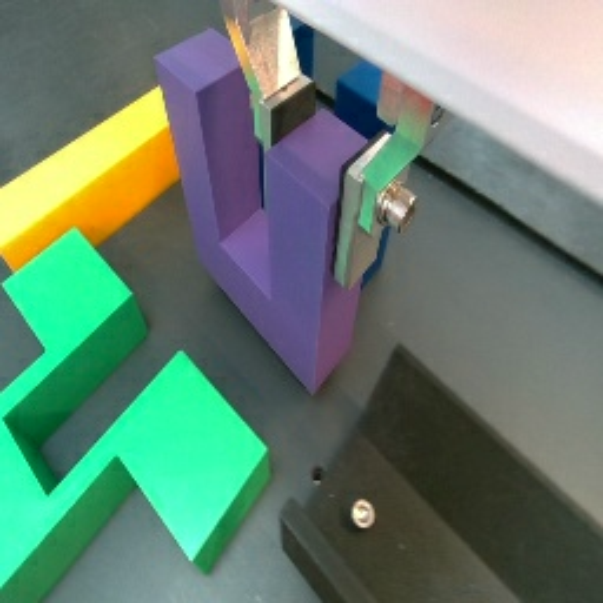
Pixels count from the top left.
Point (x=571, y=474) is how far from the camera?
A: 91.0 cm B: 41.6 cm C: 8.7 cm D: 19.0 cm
D

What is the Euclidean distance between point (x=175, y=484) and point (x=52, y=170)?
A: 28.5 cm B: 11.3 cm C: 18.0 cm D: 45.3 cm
C

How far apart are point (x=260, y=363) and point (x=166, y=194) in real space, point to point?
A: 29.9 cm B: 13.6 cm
B

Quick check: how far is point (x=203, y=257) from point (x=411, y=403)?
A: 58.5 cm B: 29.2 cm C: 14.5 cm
C

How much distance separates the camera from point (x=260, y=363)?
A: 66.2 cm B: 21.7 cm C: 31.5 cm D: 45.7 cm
B

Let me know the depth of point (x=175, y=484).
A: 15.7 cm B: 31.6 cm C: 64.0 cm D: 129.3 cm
A

